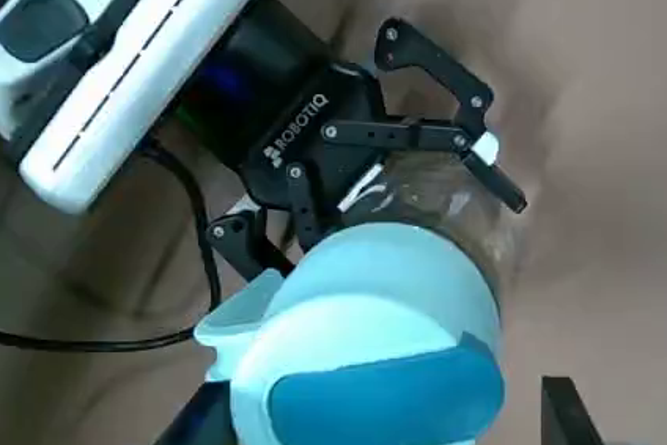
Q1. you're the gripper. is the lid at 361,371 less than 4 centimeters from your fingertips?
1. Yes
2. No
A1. 1. Yes

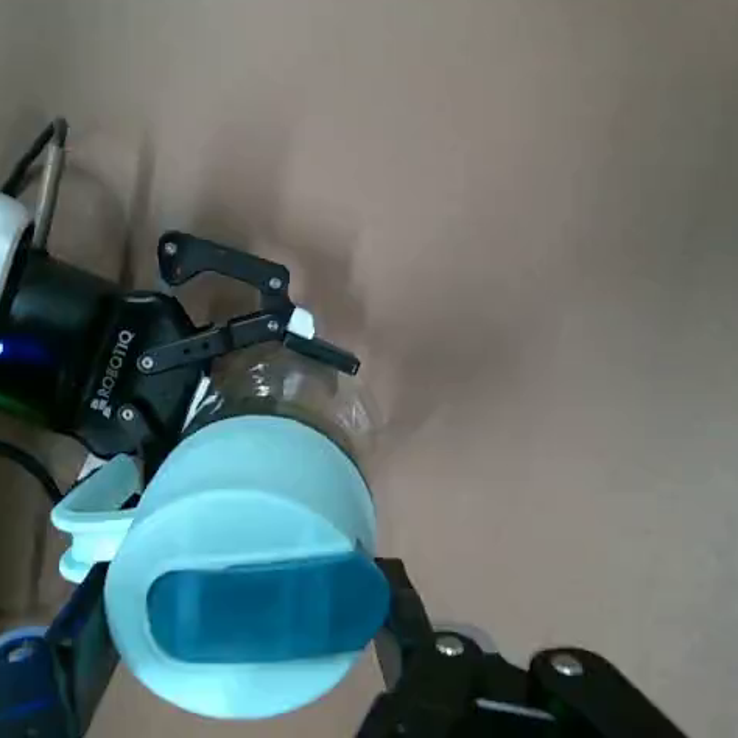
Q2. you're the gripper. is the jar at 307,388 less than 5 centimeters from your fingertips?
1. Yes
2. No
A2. 2. No

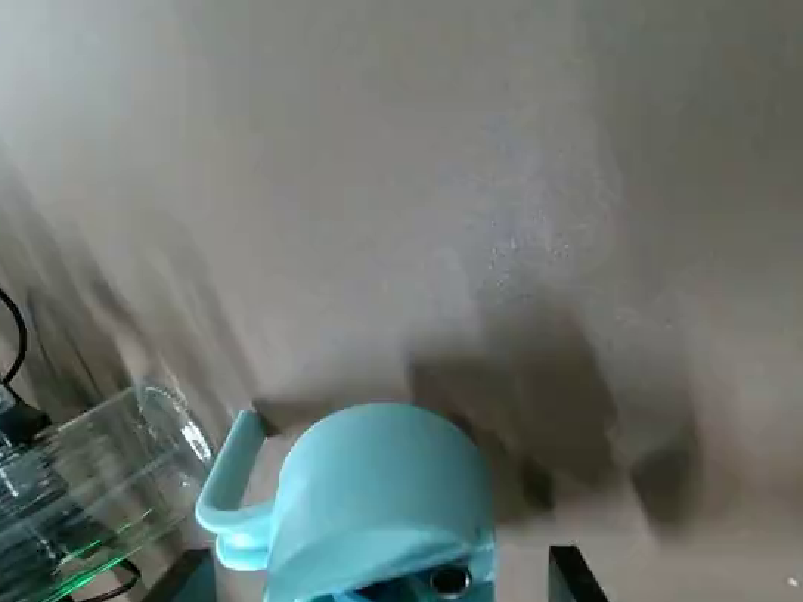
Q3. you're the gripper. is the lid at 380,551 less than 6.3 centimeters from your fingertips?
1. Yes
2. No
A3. 1. Yes

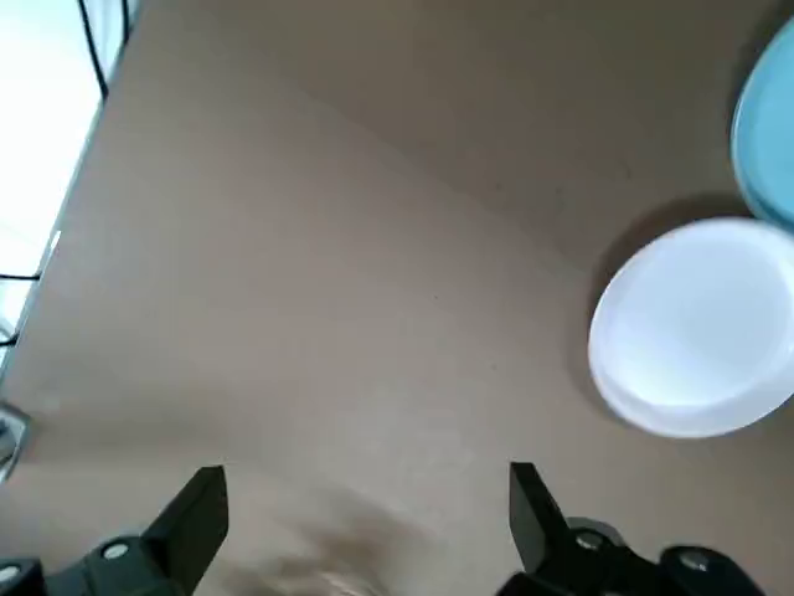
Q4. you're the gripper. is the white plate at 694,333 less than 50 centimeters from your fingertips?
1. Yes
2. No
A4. 1. Yes

